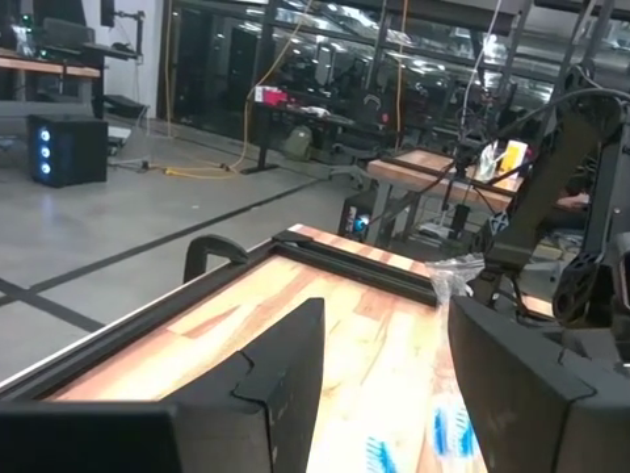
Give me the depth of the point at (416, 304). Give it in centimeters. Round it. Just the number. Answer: 70
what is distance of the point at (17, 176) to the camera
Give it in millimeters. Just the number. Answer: 3422
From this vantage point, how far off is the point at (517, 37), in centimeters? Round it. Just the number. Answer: 433
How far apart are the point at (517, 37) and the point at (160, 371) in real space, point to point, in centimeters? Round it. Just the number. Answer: 504
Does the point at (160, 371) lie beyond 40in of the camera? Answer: no
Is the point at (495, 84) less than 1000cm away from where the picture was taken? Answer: yes
